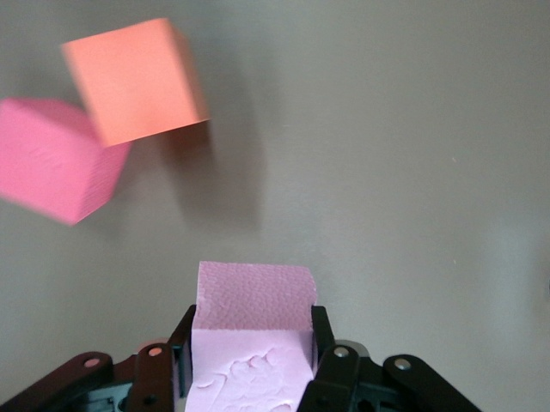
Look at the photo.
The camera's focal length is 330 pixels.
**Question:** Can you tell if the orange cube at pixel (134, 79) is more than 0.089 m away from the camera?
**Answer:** Yep

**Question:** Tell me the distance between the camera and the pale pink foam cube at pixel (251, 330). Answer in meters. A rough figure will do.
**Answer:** 0.13

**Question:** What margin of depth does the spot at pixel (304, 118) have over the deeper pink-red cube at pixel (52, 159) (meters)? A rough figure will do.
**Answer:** 0.06

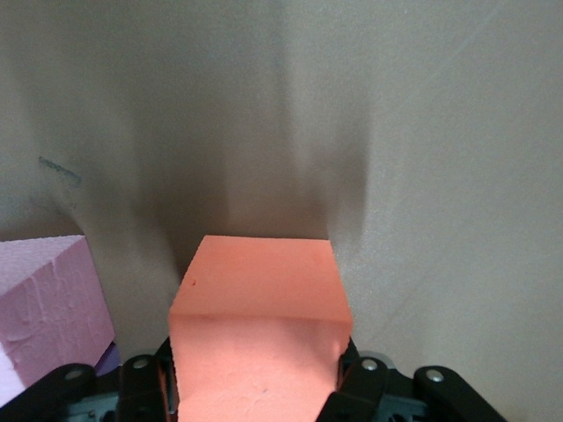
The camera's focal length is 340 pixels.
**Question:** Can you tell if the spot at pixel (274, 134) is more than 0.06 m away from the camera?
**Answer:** Yep

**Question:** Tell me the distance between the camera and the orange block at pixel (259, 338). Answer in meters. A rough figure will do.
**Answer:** 0.11

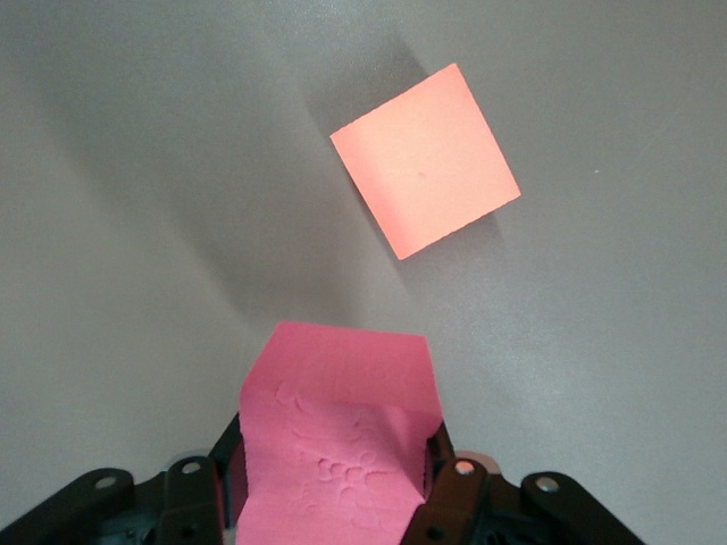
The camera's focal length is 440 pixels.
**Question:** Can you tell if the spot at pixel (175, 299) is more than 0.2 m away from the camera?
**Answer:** Yep

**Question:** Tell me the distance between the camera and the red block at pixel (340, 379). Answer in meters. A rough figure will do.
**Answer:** 0.14

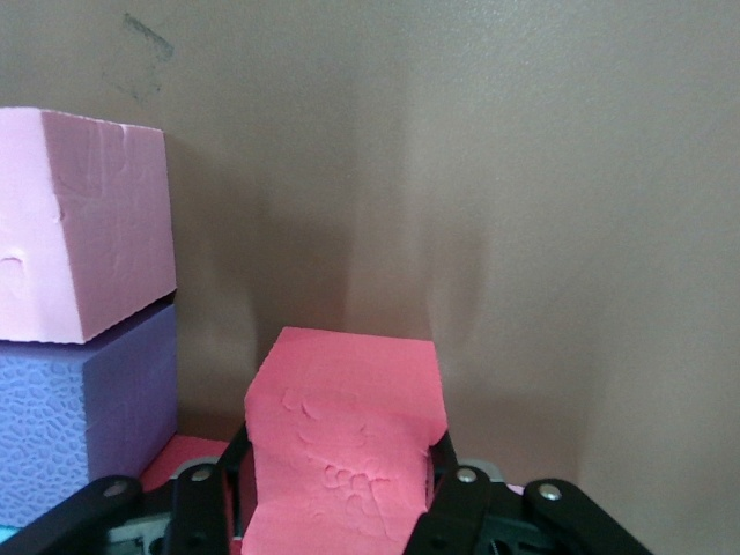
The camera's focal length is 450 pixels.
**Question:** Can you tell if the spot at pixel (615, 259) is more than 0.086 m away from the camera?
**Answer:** Yep

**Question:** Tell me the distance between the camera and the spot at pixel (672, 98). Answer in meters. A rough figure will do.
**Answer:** 0.16

